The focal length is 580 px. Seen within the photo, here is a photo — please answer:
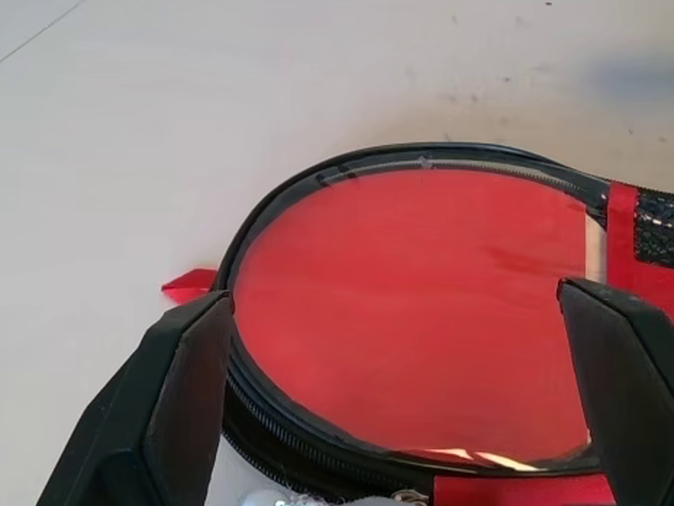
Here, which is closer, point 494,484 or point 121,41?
point 494,484

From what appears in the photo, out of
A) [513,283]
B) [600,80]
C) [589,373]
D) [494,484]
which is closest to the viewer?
[589,373]

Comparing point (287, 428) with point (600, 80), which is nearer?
point (287, 428)

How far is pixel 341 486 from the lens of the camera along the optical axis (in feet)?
0.615

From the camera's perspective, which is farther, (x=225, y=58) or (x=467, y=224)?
(x=225, y=58)

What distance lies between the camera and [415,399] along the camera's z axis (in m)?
0.205

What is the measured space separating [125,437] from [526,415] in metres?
0.155

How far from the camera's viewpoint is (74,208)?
332mm

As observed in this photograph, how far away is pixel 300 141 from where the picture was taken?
14.01 inches

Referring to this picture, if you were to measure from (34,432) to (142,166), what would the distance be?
17.4 centimetres

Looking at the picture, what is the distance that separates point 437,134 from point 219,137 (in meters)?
0.135

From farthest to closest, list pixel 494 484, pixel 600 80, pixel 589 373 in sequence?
pixel 600 80 > pixel 494 484 > pixel 589 373

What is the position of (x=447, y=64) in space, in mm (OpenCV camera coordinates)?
(76, -130, 402)

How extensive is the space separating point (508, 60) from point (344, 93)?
0.382 ft

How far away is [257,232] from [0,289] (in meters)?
0.138

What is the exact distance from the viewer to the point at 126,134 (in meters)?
0.379

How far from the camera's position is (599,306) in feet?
0.330

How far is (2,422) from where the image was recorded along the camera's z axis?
9.43 inches

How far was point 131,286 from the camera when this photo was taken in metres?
0.286

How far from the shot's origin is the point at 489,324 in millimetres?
224

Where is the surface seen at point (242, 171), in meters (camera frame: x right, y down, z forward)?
(-0.055, -0.047, 0.341)

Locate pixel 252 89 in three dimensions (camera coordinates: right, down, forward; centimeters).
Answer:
(-5.7, -11.2, 40.2)

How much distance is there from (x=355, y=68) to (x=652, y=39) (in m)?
0.208
